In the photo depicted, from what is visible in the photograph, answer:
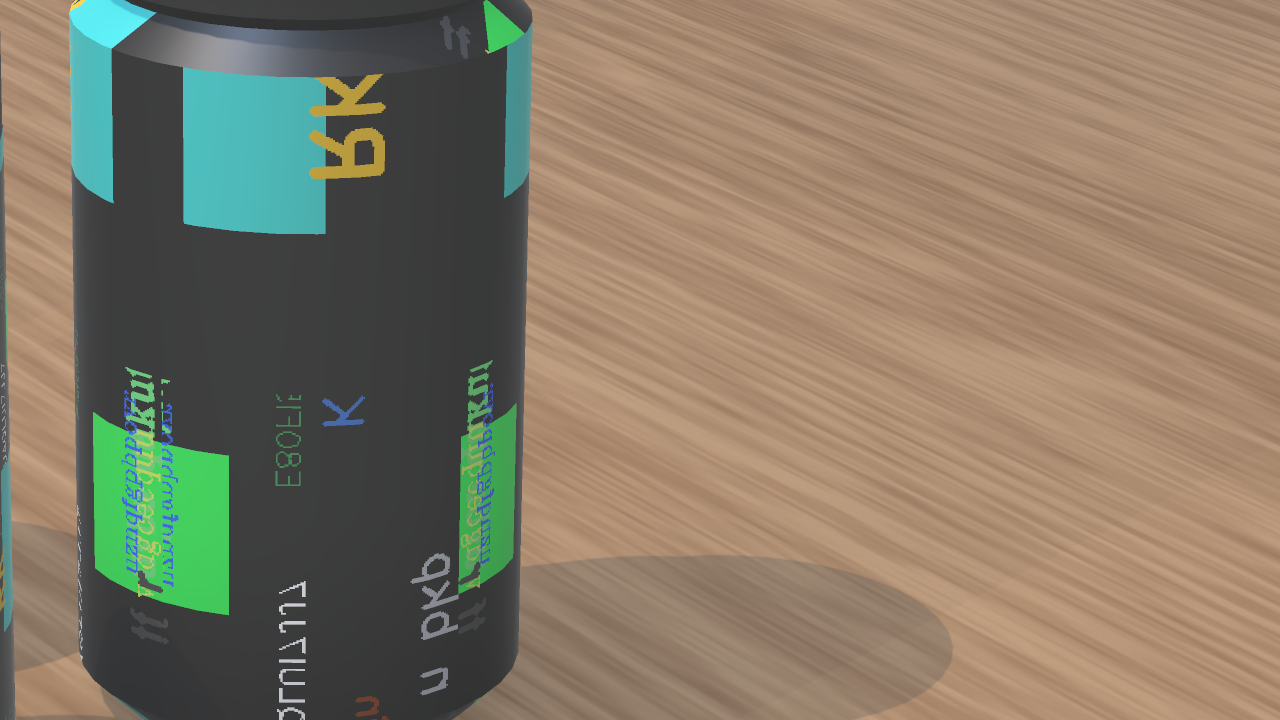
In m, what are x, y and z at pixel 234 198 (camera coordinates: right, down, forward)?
(-0.053, -0.021, 0.568)

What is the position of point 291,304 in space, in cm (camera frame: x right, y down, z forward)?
(-4.6, -0.7, 57.3)

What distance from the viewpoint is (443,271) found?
1.900 ft

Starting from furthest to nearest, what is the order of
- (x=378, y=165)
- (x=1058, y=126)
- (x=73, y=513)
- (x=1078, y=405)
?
(x=1058, y=126), (x=1078, y=405), (x=73, y=513), (x=378, y=165)

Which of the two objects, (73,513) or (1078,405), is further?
(1078,405)

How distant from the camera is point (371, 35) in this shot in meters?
0.566

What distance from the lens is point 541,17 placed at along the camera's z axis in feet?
3.162

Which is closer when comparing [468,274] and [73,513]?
[468,274]

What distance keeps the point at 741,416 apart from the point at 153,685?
0.163 meters

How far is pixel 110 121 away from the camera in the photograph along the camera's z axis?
57.5cm

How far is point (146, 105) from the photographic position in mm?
569

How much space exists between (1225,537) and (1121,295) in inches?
4.59

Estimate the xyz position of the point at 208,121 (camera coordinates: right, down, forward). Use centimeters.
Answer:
(-5.6, -3.1, 56.6)

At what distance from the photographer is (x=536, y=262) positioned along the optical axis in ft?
2.641

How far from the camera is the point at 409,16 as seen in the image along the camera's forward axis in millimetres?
567

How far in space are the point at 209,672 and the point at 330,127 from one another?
80mm

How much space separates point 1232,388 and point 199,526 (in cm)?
23.4

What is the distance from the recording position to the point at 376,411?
1.904 ft

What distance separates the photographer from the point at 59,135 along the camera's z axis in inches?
34.26

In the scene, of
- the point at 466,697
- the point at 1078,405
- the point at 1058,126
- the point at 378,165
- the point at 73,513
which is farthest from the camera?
the point at 1058,126

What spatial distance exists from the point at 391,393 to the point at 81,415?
1.90 inches

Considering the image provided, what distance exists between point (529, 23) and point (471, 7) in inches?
0.51
